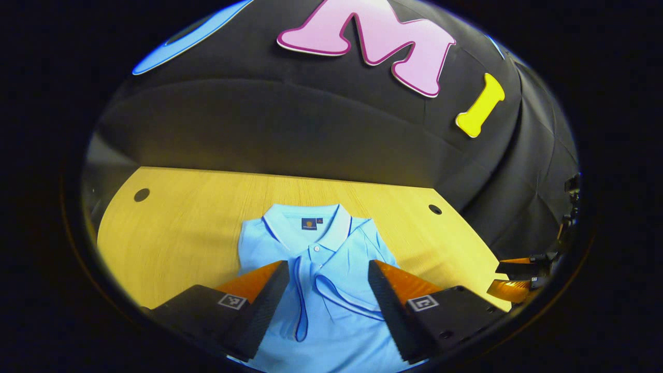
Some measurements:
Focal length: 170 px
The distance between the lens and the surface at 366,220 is 0.321 metres.
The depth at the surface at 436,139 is 0.356 metres.
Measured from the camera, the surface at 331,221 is 0.293 metres away.
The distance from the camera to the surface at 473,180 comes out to 0.505 metres.
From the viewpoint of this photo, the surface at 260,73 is 0.180 metres away.
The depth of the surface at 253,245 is 0.210 metres.
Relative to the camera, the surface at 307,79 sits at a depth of 0.209 metres.
